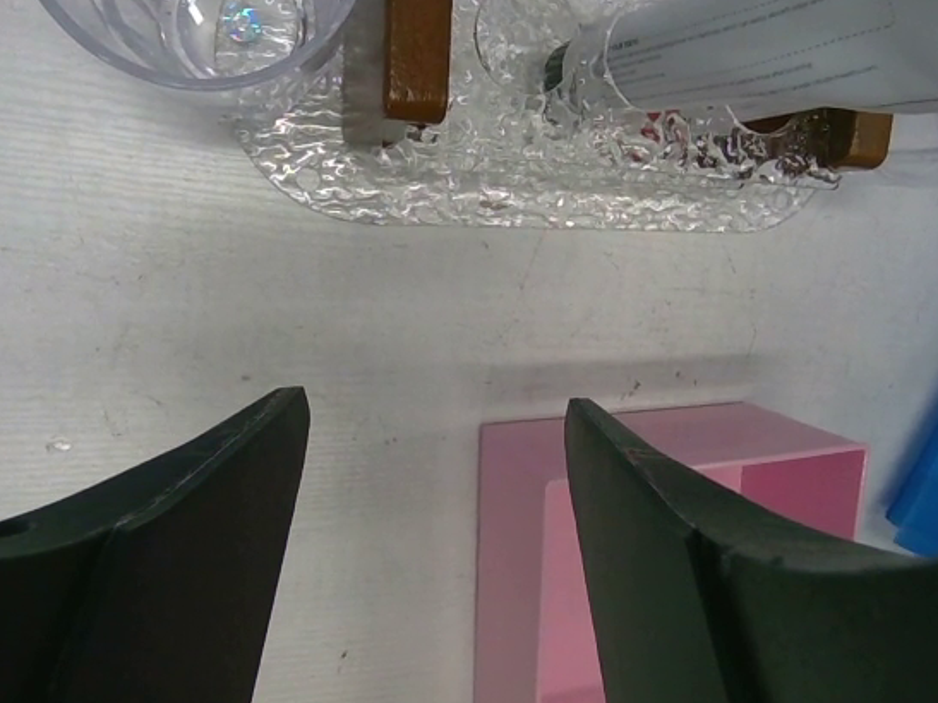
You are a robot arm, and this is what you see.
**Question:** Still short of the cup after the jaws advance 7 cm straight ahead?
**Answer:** Yes

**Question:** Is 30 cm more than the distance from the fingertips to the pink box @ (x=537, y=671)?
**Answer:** Yes

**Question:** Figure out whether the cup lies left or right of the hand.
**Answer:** I'd say left.

